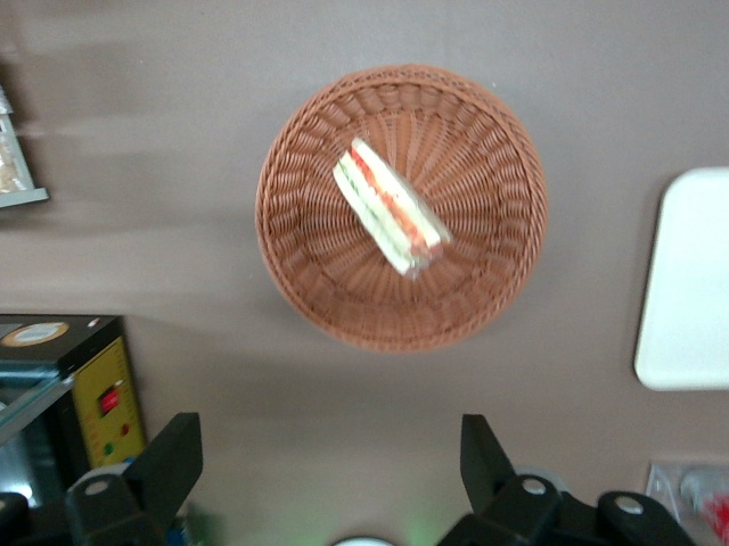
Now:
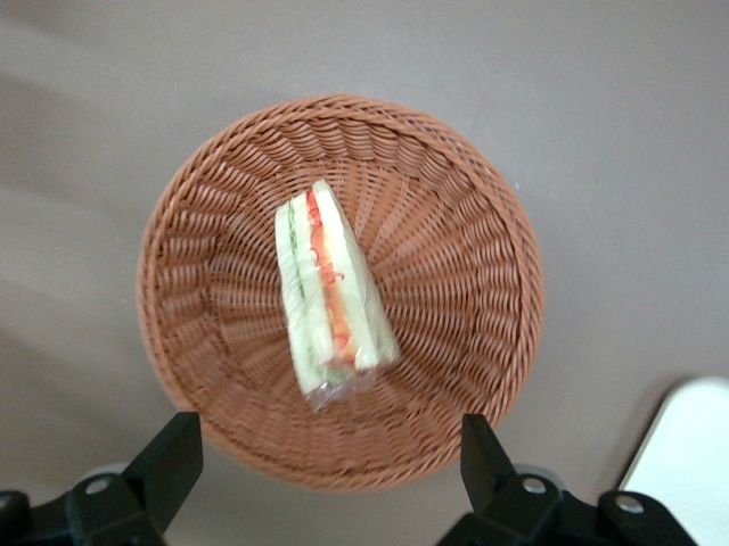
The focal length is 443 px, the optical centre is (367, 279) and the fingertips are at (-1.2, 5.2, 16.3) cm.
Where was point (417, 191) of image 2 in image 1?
[423, 119]
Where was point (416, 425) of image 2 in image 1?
[482, 284]
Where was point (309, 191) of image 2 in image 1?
[350, 149]
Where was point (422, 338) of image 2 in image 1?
[464, 221]
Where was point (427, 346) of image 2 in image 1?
[470, 225]
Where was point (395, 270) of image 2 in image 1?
[428, 180]
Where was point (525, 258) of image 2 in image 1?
[516, 136]
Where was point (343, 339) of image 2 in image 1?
[413, 232]
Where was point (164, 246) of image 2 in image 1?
[270, 224]
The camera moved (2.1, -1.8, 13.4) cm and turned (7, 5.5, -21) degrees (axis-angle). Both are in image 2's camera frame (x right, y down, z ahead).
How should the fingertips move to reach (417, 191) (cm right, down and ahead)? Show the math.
Match in image 1: (423, 119)
Lens distortion: small
Corrected for the turn = (423, 119) rotated by (-7, -5.5, 21) degrees = (421, 200)
Parallax in y = 200 - 191 = 9 px, too small to triangulate
Depth by eye ≈ 33.9 cm
Right of the camera = (x - centre x) · depth / focal length = (417 - 367) · 33.9 / 443 = 3.8 cm
Down from the camera = (y - centre y) · depth / focal length = (191 - 279) · 33.9 / 443 = -6.7 cm
From the fingertips = (right, down, depth) - fingertips = (3.8, -6.7, 33.9) - (-1.2, 5.2, 16.3) = (5.0, -11.9, 17.6) cm
Is that point where the fingertips would close? no
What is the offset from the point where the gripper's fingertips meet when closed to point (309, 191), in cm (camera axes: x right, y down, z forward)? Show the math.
Match in image 1: (350, 149)
Lens distortion: small
Corrected for the turn = (350, 149) rotated by (-7, -5.5, 21) degrees = (346, 199)
Parallax in x = 346 - 309 = 37 px
Pixels from centre = 346 - 367 = -21 px
Depth = (focal length · move right - pixels from centre · move ahead) / parallax = (443 · 2.1 - (-21) · 13.4) / 37 = (930.3 - (-281.4)) / 37 = 1211.7 / 37 = 32.7 cm
Right of the camera = (x - centre x) · depth / focal length = (309 - 367) · 32.7 / 443 = -4.3 cm
Down from the camera = (y - centre y) · depth / focal length = (191 - 279) · 32.7 / 443 = -6.5 cm
From the fingertips = (right, down, depth) - fingertips = (-4.3, -6.5, 32.7) - (-1.2, 5.2, 16.3) = (-3.1, -11.7, 16.4) cm
Is that point where the fingertips would close? no
